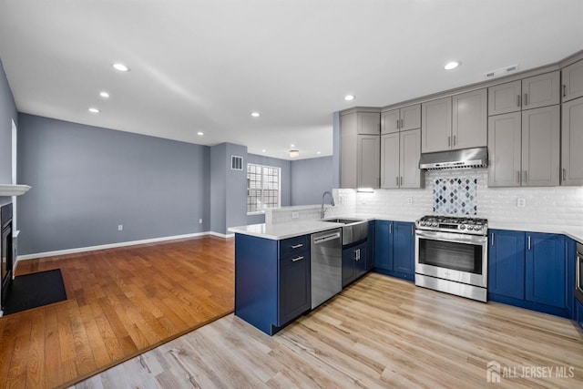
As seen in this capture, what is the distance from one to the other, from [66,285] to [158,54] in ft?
10.8

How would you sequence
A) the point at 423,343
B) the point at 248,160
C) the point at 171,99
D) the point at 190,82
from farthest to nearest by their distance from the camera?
the point at 248,160
the point at 171,99
the point at 190,82
the point at 423,343

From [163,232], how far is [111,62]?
4542 mm

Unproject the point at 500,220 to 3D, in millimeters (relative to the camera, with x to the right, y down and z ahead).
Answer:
(2753, 348, 3125)

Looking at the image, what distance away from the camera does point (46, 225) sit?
179 inches

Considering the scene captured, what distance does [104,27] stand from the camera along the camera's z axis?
6.73ft

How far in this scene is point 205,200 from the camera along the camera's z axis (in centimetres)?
703

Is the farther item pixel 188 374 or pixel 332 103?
pixel 332 103

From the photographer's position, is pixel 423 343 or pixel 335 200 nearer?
pixel 423 343

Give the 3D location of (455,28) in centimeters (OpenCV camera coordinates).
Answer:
(139, -141, 202)

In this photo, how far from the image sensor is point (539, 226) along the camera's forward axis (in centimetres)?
274

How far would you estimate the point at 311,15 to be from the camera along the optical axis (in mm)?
1897

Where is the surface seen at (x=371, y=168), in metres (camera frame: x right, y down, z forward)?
(1.30, -0.42, 3.88)

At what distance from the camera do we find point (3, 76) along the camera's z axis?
2777 millimetres

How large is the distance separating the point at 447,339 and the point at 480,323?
1.80 feet

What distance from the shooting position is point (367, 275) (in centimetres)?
367

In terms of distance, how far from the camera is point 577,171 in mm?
2475

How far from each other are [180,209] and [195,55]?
16.1ft

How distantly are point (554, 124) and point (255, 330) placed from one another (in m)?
3.91

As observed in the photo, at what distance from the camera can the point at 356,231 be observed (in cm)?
326

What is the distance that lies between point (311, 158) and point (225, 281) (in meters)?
6.67

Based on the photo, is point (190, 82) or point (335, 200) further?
point (335, 200)

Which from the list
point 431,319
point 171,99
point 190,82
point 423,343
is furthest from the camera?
point 171,99
